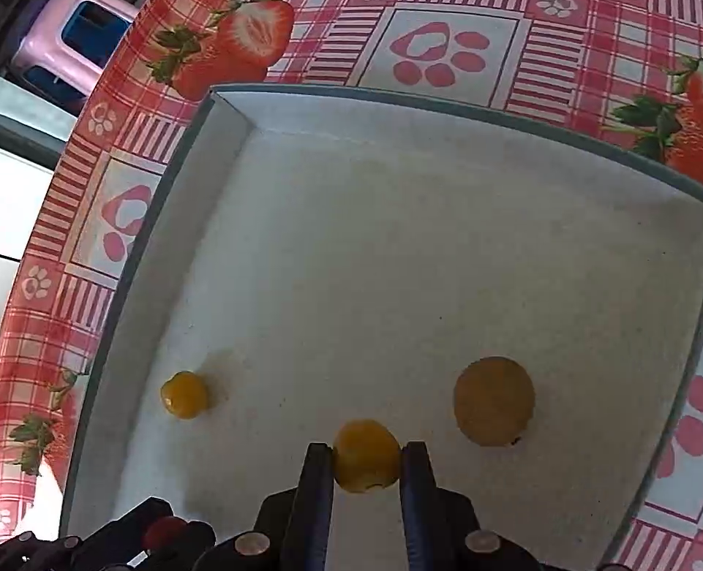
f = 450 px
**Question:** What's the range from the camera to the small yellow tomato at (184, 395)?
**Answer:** I'd estimate 17.4 cm.

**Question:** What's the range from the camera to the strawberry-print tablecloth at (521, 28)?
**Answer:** I'd estimate 17.5 cm.

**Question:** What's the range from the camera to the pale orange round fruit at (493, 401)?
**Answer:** I'd estimate 12.1 cm.

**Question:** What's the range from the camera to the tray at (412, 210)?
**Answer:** I'd estimate 17.0 cm.

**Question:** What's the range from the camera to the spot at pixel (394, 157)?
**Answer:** I'd estimate 17.8 cm.

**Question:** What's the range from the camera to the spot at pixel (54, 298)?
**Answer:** I'd estimate 20.9 cm.

